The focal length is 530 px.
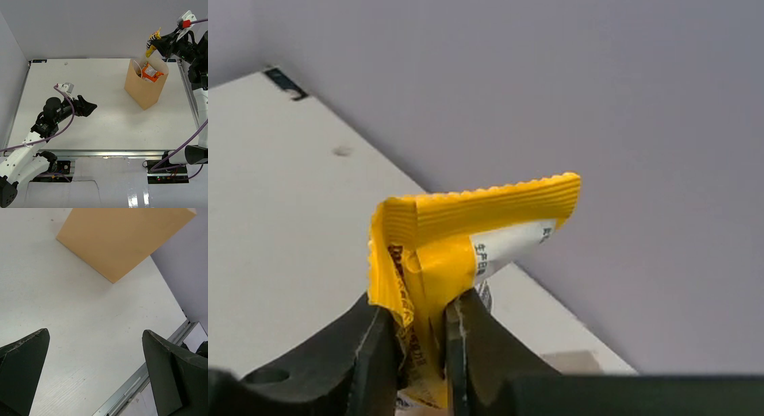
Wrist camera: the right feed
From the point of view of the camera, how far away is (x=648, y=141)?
0.57 meters

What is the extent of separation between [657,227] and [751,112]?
167 mm

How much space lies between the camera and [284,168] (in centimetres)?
82.7

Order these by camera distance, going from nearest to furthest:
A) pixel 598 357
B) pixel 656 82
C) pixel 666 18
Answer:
pixel 666 18 → pixel 656 82 → pixel 598 357

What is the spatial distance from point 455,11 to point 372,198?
317mm

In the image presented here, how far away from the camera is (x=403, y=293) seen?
11.6 cm

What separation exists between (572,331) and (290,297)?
0.39 meters

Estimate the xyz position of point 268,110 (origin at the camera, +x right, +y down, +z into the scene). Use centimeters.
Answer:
(-38.4, -17.3, 90.9)

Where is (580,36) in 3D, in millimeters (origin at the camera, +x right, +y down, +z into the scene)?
(98, -180, 565)

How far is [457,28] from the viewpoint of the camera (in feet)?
2.20

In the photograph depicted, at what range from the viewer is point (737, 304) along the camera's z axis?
0.59 meters

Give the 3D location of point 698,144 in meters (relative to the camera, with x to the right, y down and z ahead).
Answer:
(0.207, -0.061, 0.536)

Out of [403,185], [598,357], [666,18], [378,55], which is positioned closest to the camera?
[666,18]

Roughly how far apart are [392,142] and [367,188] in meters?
0.09

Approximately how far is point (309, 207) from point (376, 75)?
0.753 ft

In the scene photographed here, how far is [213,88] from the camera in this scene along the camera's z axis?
0.92m

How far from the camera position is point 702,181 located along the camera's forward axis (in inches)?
21.65

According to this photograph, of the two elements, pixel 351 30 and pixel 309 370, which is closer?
pixel 309 370

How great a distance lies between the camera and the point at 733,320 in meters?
0.60

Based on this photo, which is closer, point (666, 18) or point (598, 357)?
point (666, 18)

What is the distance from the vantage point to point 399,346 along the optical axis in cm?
11.4

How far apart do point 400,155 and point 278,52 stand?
1.083ft

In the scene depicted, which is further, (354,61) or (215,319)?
(354,61)
